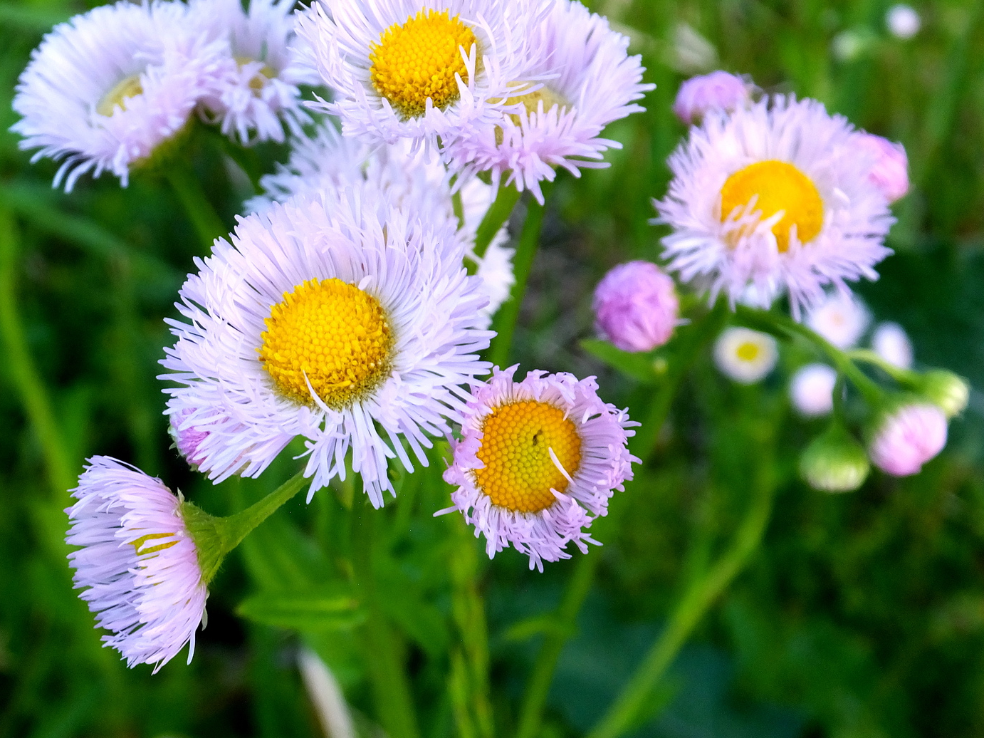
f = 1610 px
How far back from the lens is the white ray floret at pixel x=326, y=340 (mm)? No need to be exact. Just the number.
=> 109
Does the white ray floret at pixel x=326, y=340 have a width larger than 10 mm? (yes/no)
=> yes
